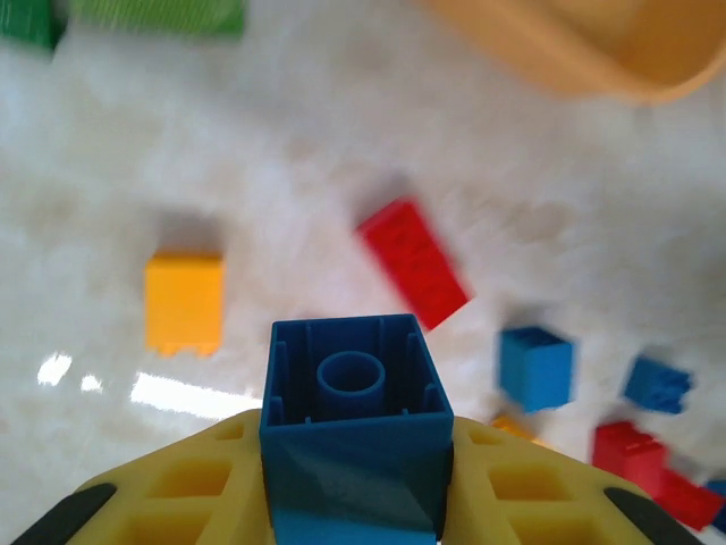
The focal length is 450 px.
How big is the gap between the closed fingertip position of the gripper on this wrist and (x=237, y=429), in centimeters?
2.6

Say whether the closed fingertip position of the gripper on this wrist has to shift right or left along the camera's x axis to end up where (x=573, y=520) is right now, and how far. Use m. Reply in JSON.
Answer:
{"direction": "right", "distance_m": 0.027}

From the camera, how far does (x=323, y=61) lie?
0.215 m

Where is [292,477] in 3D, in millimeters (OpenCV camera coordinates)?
(-9, 30, 66)

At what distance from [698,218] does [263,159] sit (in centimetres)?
28.6

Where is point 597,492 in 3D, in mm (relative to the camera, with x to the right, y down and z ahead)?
(34, 30, 61)

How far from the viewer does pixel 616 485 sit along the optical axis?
0.063m

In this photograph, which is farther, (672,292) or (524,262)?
(672,292)

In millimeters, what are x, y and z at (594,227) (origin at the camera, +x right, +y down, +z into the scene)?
(149, -30, 275)

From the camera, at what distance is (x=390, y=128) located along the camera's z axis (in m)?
0.230

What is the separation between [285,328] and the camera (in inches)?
3.57

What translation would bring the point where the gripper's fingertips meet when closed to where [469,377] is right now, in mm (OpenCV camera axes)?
(69, 28, 180)

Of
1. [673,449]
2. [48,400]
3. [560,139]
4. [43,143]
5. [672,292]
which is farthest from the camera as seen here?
[673,449]

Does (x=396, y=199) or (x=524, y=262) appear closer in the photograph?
(x=396, y=199)

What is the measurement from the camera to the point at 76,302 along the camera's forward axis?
0.208m

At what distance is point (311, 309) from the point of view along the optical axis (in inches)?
9.40

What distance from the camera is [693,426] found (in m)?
0.336

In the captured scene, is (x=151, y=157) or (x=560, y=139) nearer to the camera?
(x=151, y=157)

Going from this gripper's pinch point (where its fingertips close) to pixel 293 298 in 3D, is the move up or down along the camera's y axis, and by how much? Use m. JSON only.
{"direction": "up", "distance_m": 0.023}

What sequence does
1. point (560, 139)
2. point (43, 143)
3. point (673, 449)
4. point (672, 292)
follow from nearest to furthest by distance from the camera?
point (43, 143) → point (560, 139) → point (672, 292) → point (673, 449)

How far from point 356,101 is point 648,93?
0.129 meters

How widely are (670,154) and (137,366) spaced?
335 millimetres

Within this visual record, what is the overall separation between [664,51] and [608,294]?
5.60 inches

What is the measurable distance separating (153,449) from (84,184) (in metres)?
0.137

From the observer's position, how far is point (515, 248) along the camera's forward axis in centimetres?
26.3

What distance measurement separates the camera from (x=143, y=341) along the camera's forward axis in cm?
21.9

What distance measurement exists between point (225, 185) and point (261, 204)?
1.9 centimetres
